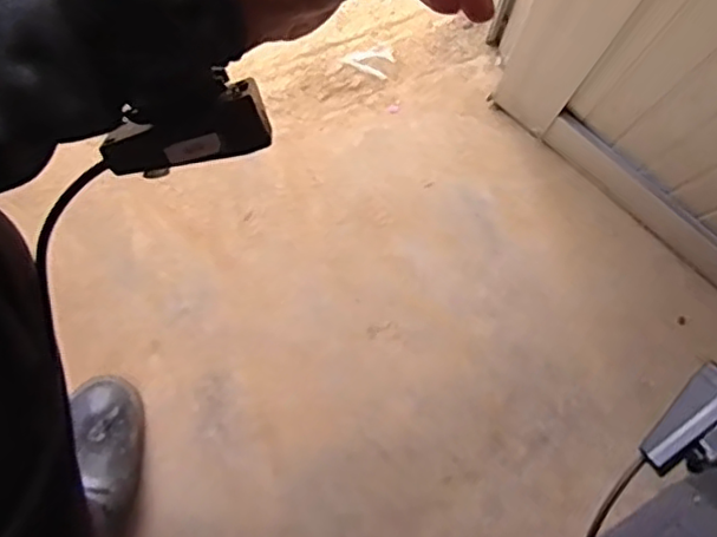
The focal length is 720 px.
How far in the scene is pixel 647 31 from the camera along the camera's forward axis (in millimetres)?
434

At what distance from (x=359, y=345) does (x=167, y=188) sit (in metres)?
0.24

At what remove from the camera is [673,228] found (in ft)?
2.22

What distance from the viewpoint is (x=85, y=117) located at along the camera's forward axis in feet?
0.93

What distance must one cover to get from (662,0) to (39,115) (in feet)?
1.11

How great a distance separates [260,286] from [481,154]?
247 millimetres

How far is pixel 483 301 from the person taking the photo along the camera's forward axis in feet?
2.24

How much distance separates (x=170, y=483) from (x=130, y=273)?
18.9cm

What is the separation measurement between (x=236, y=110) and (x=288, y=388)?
415 millimetres

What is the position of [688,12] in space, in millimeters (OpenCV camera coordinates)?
(196, -151, 391)

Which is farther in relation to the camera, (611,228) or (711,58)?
(611,228)

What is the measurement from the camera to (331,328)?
698 mm

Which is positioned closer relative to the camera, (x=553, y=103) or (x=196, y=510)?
(x=553, y=103)

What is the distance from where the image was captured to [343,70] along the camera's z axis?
72.4 centimetres

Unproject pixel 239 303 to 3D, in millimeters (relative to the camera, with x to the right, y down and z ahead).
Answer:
(-107, 27, 703)

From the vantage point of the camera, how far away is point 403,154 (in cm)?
71.1

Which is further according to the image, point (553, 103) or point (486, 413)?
point (486, 413)

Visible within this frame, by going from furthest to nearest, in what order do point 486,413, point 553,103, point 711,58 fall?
1. point 486,413
2. point 553,103
3. point 711,58

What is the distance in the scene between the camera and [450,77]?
2.346 ft

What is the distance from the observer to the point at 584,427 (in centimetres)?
67.7

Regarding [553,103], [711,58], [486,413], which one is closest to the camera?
[711,58]

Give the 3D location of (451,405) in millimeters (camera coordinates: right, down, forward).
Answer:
(89, 119, 683)

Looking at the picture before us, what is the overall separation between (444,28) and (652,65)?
0.997 feet
